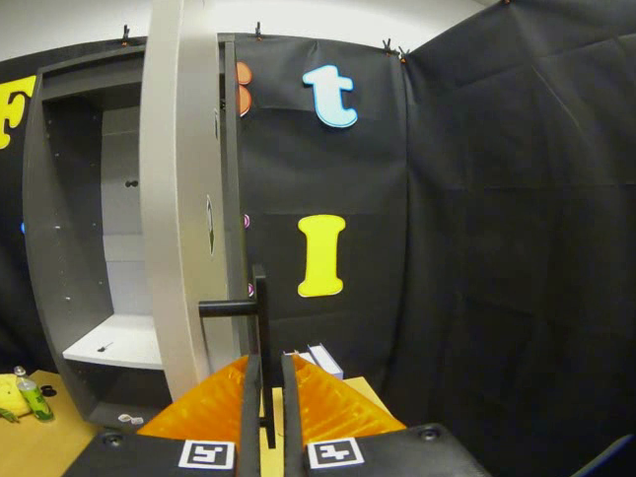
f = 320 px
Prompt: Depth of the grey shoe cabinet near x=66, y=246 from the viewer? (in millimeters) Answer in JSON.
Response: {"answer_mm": 501}

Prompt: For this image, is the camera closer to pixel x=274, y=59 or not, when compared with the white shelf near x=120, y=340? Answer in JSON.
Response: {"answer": false}

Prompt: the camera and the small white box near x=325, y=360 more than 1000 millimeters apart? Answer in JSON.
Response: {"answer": false}

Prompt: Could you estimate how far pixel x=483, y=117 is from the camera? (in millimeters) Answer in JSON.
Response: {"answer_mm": 821}

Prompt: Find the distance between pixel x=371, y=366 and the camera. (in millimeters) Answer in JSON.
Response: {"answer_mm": 1212}

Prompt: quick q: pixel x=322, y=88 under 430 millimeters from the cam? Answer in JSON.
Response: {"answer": false}

